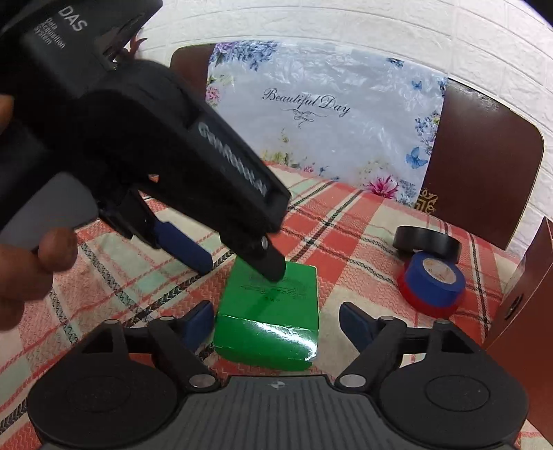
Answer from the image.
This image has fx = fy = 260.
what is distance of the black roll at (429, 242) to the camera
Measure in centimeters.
21.1cm
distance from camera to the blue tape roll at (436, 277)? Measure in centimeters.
18.7cm
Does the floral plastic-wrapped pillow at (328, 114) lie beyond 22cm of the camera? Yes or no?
Yes
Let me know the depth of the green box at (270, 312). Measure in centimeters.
12.4cm
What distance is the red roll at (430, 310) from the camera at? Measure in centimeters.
18.5cm
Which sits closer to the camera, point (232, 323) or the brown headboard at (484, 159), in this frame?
Point (232, 323)
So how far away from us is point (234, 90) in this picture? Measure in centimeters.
45.9cm
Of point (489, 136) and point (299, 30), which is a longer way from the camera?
Point (299, 30)
